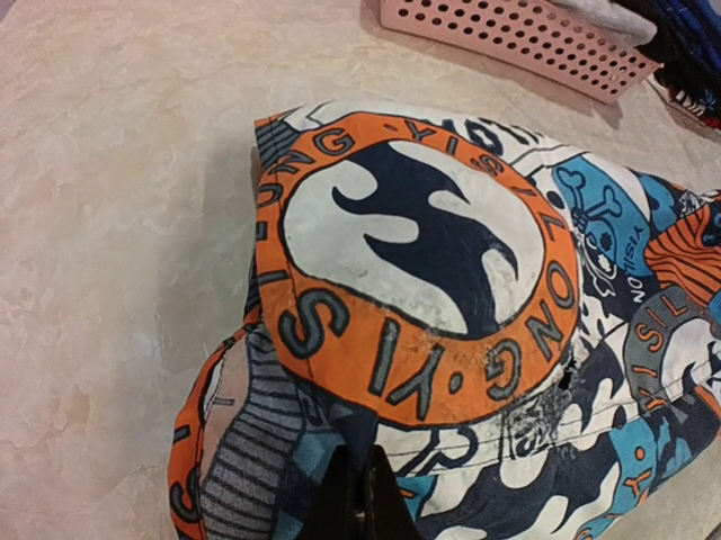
So how far is the spot at (x=350, y=47) from the spot at (x=617, y=199), in metres?
0.232m
Which object, the spot at (x=297, y=249) or the spot at (x=617, y=199), has more distance to the camera?
the spot at (x=617, y=199)
Depth ordering question: the spot at (x=350, y=47) in front of the spot at (x=410, y=305) relative to the camera?
no
